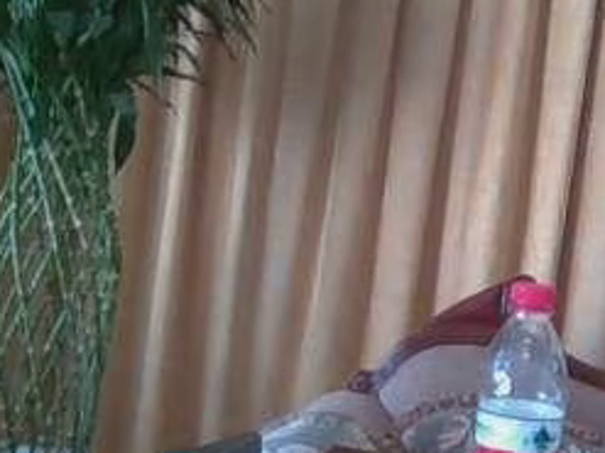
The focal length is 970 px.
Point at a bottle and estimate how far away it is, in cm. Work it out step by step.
Position in the image: (522, 405)
Endpoints: (478, 403), (565, 416)
Span in the image = √((565 - 478)² + (416 - 403)²) = 88 px
Actual span ≈ 6.1 cm
Distance from the camera = focal length · actual span / span in the image = 970 · 6.1 / 88 = 67.2 cm
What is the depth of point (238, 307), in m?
2.730
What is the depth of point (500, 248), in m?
2.646
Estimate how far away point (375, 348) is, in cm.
271.2
